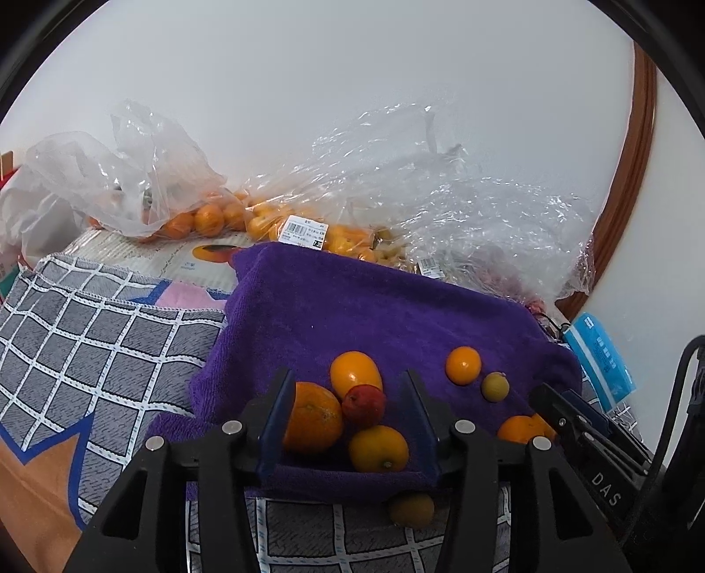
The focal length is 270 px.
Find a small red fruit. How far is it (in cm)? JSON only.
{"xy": [363, 405], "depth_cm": 13.9}
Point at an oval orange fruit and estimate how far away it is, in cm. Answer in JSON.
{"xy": [356, 373], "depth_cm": 16.5}
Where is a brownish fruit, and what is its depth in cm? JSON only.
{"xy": [412, 509], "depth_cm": 11.2}
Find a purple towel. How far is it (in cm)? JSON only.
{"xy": [375, 308], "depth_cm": 26.6}
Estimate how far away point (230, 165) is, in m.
0.331
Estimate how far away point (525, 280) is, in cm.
31.5
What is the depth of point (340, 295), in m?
0.259
